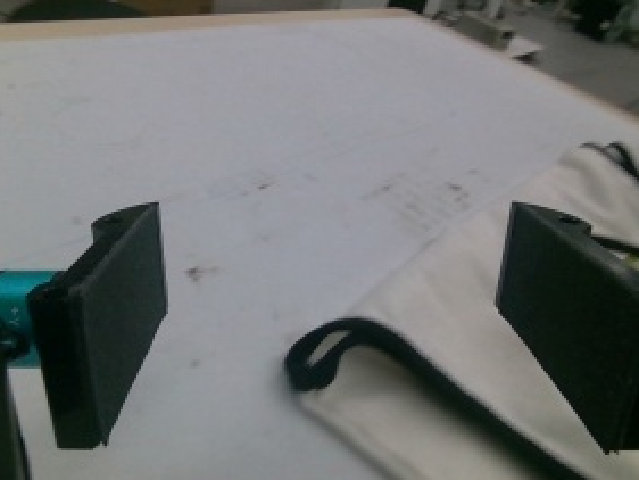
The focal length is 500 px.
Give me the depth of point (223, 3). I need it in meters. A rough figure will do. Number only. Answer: 2.35
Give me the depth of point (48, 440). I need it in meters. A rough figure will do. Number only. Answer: 0.14
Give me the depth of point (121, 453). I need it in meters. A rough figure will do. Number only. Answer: 0.14
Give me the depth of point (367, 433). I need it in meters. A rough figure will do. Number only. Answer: 0.17
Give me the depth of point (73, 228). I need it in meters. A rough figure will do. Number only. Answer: 0.21
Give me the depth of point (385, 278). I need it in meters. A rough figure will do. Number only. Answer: 0.23
